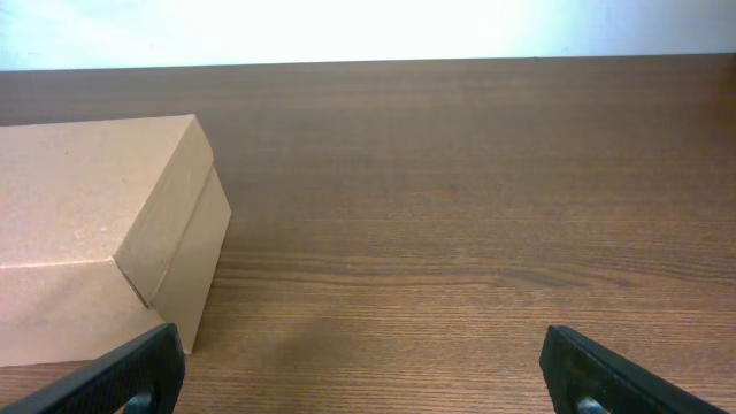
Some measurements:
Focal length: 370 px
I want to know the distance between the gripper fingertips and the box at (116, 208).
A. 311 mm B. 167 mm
B
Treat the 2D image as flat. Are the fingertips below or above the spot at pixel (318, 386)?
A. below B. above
B
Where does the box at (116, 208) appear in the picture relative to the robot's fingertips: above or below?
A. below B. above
B
